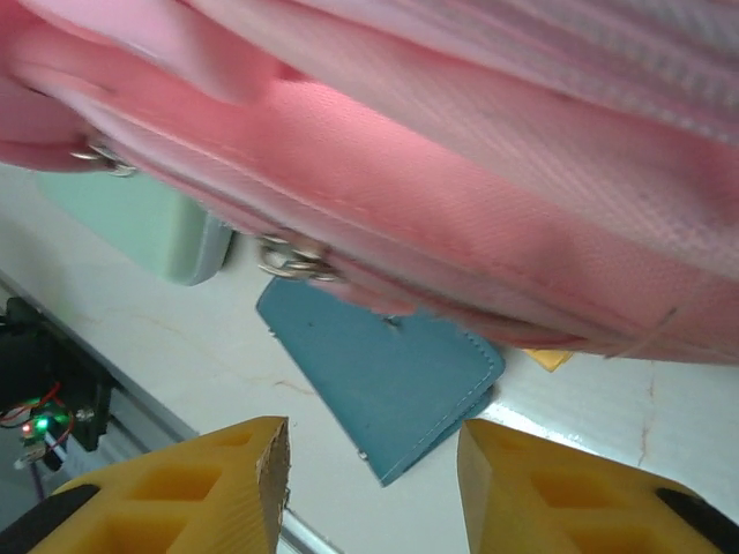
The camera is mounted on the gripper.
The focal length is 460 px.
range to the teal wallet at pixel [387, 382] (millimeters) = 186
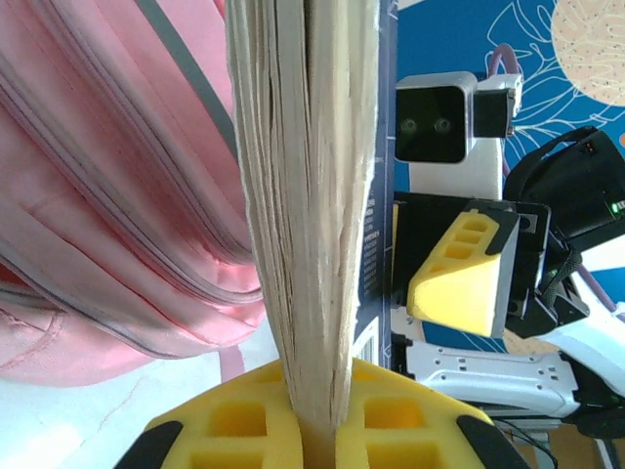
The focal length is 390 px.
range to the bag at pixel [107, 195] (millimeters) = 188
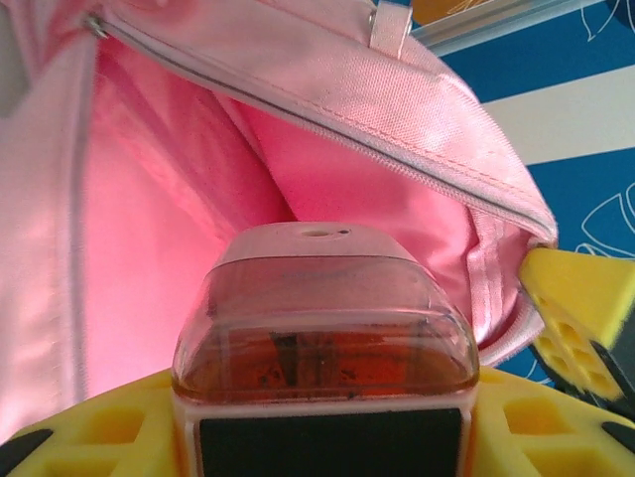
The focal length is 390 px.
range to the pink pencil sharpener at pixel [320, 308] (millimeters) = 65
